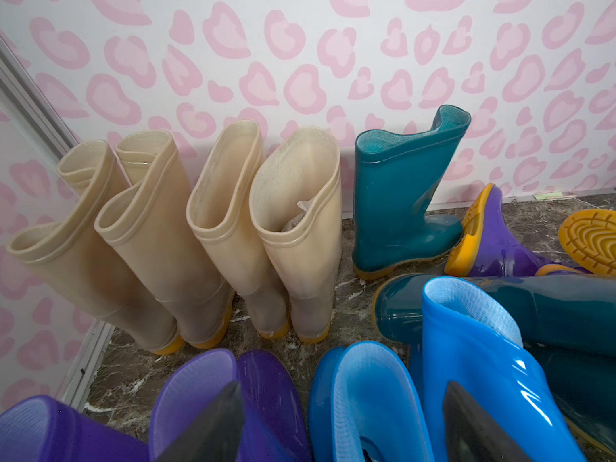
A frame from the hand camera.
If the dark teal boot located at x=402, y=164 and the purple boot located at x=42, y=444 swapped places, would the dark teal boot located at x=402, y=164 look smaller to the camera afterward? No
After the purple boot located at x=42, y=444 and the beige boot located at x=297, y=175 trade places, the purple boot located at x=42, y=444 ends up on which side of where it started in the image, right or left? Right
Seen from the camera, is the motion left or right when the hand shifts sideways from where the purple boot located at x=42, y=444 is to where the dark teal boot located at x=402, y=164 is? Right
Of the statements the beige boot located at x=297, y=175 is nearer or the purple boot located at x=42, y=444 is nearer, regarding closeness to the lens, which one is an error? The beige boot is nearer
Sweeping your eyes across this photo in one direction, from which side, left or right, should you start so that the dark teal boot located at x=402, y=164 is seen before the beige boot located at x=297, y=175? Right
